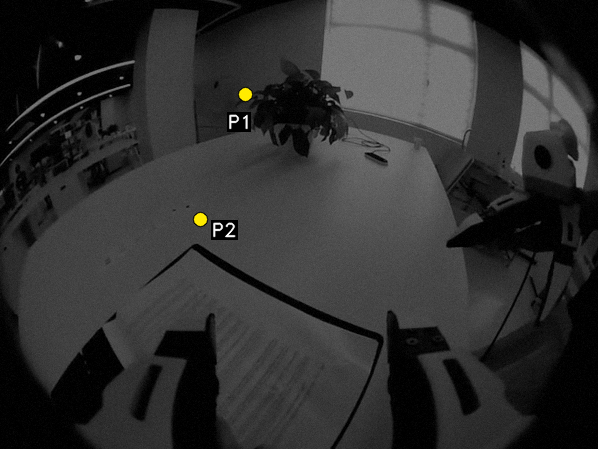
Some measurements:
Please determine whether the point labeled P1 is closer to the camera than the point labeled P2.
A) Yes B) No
B) No
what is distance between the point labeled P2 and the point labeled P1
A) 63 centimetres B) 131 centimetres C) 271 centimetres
C) 271 centimetres
